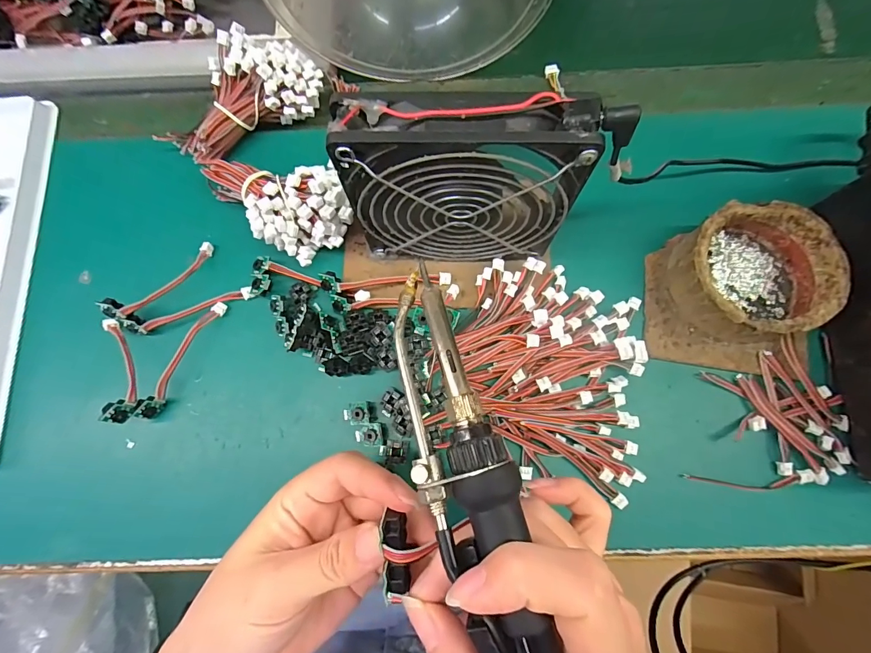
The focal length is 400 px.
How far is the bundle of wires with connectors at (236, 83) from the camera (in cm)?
29.0
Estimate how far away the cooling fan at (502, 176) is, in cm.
22.2
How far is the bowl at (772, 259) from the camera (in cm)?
25.3
